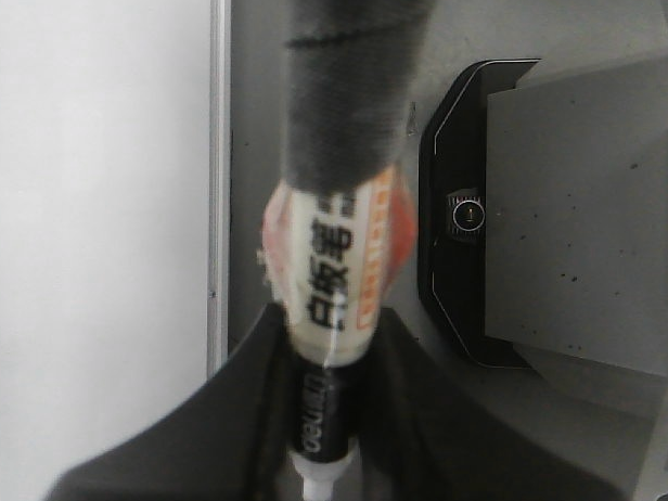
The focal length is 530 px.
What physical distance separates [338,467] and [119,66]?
0.281m

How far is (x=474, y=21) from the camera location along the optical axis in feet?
3.322

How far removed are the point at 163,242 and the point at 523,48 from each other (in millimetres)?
901

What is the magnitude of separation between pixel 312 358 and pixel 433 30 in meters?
1.039

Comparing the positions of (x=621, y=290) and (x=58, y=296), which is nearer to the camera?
(x=58, y=296)

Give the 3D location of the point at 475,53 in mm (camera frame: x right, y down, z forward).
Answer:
(273, -380, 1016)

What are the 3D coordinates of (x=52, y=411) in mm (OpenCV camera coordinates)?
(-153, 87, 295)

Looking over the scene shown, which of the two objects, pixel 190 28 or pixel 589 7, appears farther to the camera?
pixel 589 7

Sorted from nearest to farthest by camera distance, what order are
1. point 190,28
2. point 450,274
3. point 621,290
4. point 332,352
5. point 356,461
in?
point 332,352, point 356,461, point 190,28, point 621,290, point 450,274

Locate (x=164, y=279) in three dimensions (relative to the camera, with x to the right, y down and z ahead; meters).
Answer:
(-0.111, 0.019, 0.348)

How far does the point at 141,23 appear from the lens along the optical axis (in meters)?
0.323

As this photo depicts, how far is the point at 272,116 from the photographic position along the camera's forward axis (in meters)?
1.046

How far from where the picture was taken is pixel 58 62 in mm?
284

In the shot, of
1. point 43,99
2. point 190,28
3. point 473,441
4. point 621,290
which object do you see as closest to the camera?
point 473,441

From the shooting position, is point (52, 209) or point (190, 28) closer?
point (52, 209)

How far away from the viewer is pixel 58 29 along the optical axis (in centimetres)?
28.2

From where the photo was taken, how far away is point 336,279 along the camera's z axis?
9.0 centimetres

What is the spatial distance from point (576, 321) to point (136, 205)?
500 mm

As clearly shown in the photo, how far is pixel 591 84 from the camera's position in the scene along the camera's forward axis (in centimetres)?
57.4

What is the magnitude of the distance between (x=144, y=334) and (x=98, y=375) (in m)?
0.036

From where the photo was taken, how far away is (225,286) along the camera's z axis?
39.0cm

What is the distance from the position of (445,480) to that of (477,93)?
901mm

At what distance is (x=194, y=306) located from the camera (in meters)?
0.370
